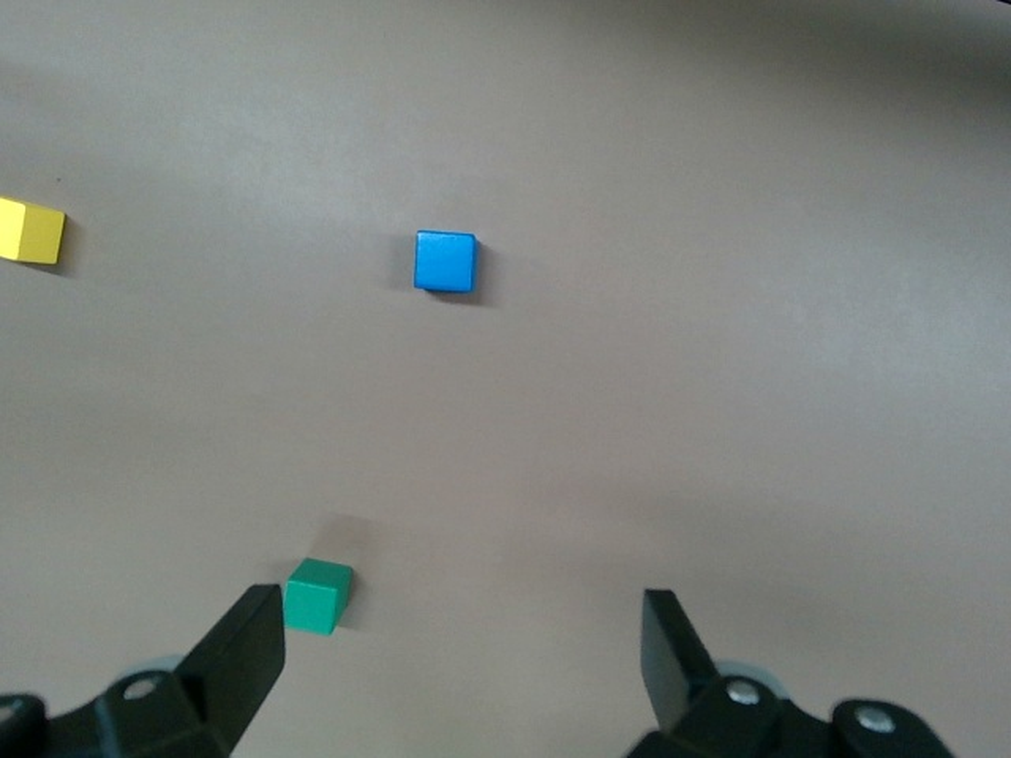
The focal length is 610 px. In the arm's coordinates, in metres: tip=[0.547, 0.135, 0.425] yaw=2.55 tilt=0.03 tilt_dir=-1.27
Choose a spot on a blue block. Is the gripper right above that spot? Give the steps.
Blue block: pixel (444, 253)
Spot straight below the gripper: (504, 400)
Error right in the image ≈ -0.048 m
Error up in the image ≈ 0.134 m
Image right, in the arm's axes = (cos(yaw), sin(yaw)) = (cos(2.55), sin(2.55)) = (-0.830, 0.558)
Image up, in the arm's axes = (-sin(yaw), cos(yaw)) = (-0.558, -0.830)
Move = error right · image right + error up · image up = -0.048 · (-0.830, 0.558) + 0.134 · (-0.558, -0.830) = (-0.035, -0.138) m
Target = tip + move = (0.547, 0.135) + (-0.035, -0.138) = (0.512, -0.003) m
Distance to move = √((-0.035)² + (-0.138)²) = 0.142 m
Lined up (within 0.02 m)? 0.142 ≥ 0.02, so no
